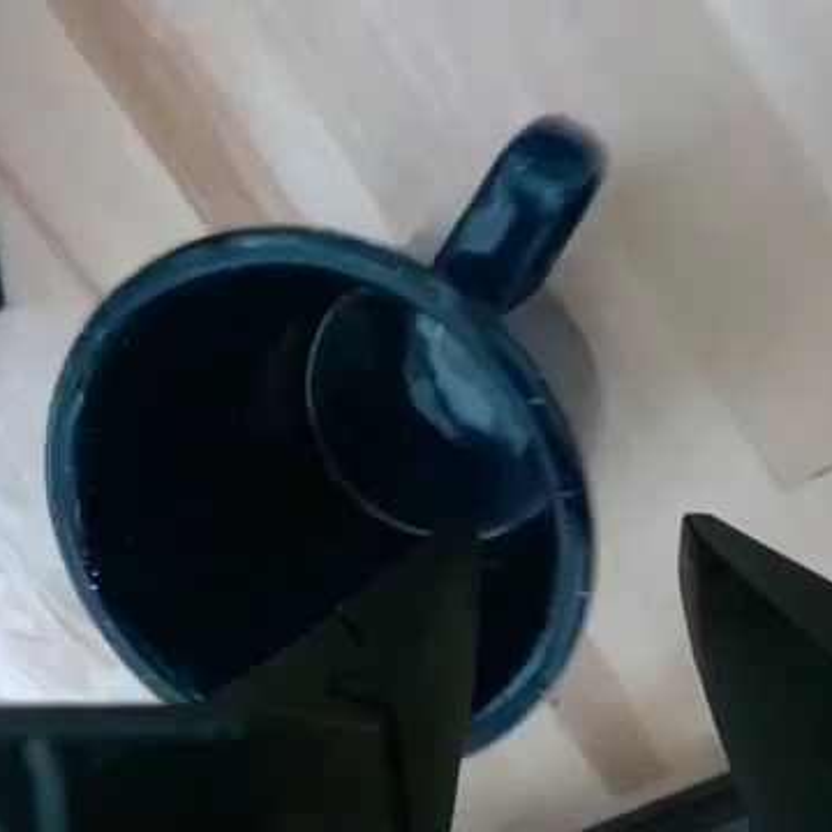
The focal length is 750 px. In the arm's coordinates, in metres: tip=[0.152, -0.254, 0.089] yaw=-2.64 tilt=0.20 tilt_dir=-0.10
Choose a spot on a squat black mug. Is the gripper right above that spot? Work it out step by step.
Squat black mug: pixel (306, 412)
Where the gripper would land: (588, 535)
Error right in the image ≈ -0.080 m
Error up in the image ≈ 0.002 m
Image right, in the arm's axes = (cos(yaw), sin(yaw)) = (cos(-2.64), sin(-2.64)) = (-0.877, -0.481)
Image up, in the arm's axes = (-sin(yaw), cos(yaw)) = (0.481, -0.877)
Move = error right × image right + error up × image up = -0.080 × (-0.877, -0.481) + 0.002 × (0.481, -0.877) = (0.071, 0.037) m
New position = tip + move = (0.152, -0.254) + (0.071, 0.037) = (0.223, -0.217) m
Length of the move = √(0.071² + 0.037²) = 0.080 m
Lined up (within 0.02 m)? 0.080 ≥ 0.02, so no
